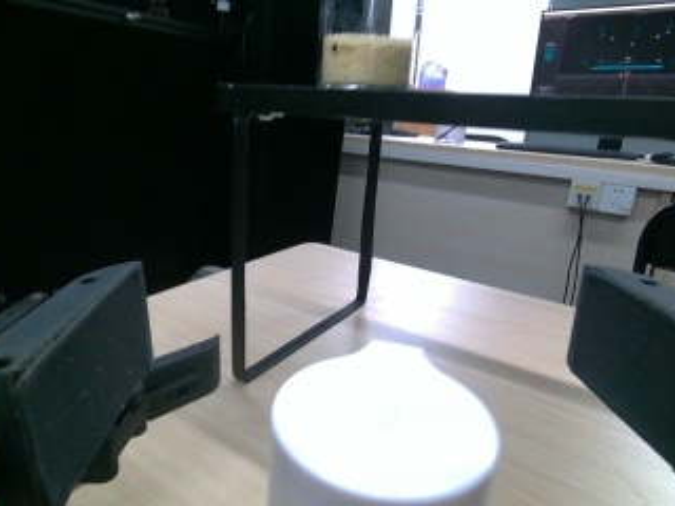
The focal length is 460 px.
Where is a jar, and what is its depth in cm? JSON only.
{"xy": [370, 28], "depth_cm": 24.5}
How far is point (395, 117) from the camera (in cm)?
23.6
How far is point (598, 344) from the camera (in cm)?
8.9
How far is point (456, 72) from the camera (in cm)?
442.1
